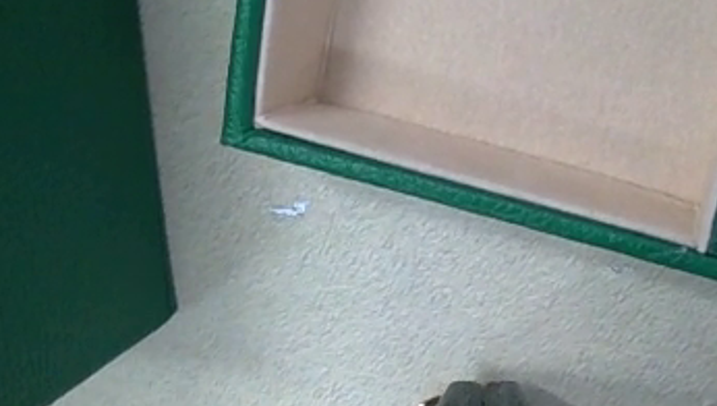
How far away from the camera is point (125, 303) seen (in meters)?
0.152

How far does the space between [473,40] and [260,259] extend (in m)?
0.054

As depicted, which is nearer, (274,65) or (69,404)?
(274,65)

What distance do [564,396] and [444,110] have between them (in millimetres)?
51

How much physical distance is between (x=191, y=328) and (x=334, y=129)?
0.190 feet

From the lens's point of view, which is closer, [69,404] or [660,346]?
[660,346]

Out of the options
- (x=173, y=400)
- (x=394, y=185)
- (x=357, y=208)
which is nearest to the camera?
(x=394, y=185)

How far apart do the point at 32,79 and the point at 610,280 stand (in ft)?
0.287

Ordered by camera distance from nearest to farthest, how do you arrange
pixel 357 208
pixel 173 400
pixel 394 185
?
pixel 394 185 < pixel 357 208 < pixel 173 400

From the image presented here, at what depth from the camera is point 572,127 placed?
12.9 centimetres

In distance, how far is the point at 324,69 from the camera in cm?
13.9

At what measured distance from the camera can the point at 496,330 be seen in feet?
0.481

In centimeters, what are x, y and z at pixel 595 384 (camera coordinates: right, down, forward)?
(3.9, 3.0, 14.3)

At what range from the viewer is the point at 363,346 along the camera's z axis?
0.512ft

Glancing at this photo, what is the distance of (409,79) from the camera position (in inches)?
5.35

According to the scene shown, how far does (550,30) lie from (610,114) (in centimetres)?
1.5

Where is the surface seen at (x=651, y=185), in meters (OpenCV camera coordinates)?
(0.042, -0.003, 0.127)

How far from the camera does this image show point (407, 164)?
4.73 inches

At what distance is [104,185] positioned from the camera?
0.146 metres

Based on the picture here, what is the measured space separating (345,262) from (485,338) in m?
0.027

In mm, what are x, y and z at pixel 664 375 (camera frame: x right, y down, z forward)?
(49, 28, 138)

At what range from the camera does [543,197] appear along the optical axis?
0.377 feet

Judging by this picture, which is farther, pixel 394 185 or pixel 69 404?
pixel 69 404
